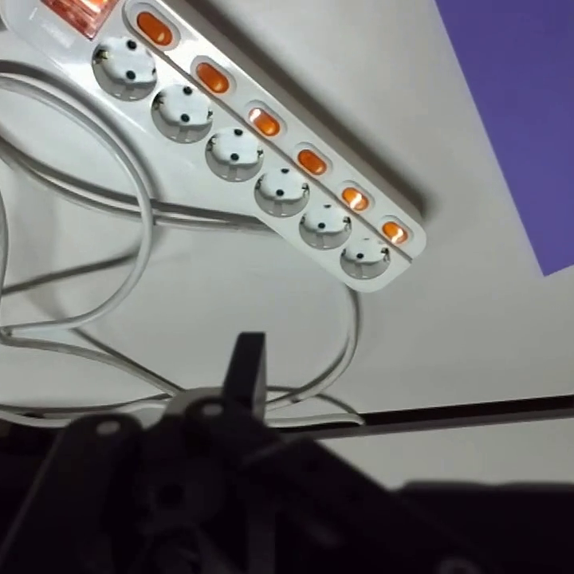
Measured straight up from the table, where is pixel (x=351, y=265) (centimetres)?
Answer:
2.6 cm
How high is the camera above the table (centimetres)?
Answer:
40.3 cm
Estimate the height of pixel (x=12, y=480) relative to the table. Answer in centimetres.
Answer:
6.4 cm
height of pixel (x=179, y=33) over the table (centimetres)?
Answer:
3.3 cm
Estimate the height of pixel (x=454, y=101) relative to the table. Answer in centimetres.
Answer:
0.0 cm
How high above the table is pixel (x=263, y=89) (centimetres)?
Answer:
3.3 cm
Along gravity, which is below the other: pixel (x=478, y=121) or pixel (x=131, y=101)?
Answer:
pixel (x=478, y=121)
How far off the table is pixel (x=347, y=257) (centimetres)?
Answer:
2.3 cm
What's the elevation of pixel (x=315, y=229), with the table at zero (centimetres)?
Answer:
2.3 cm
